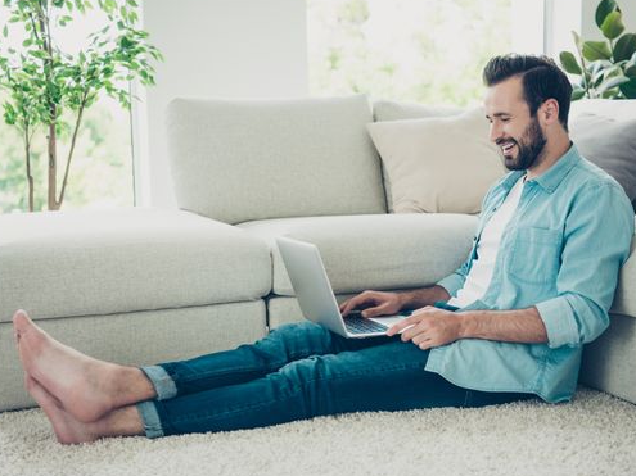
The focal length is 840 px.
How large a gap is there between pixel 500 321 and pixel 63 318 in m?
1.16

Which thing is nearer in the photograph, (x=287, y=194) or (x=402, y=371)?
(x=402, y=371)

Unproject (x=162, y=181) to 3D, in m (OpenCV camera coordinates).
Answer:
(-0.83, -0.30, 4.50)

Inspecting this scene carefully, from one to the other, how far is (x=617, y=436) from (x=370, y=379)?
1.85ft

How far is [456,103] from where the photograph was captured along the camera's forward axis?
5.69m

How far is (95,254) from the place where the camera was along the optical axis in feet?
7.51

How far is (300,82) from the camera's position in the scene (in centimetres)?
470

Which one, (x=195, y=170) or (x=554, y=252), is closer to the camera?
(x=554, y=252)

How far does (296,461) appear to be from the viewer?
5.81 feet

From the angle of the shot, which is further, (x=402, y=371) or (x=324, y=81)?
(x=324, y=81)

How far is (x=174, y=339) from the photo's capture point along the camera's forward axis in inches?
93.7

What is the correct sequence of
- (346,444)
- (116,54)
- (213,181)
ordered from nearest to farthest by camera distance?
1. (346,444)
2. (213,181)
3. (116,54)

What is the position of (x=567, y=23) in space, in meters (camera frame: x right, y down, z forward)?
(1.57, -1.35, 5.28)

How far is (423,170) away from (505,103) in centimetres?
103

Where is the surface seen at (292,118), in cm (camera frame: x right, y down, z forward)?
(-10, -46, 326)

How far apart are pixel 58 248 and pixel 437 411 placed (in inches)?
42.7

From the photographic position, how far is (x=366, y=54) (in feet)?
17.9

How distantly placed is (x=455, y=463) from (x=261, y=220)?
1.55m

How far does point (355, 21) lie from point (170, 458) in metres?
4.04

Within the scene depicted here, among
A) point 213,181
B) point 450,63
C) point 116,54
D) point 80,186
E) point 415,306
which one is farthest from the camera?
point 450,63

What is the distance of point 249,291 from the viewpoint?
247cm

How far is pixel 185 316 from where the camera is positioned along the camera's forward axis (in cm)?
239

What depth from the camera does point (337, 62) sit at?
17.6 feet
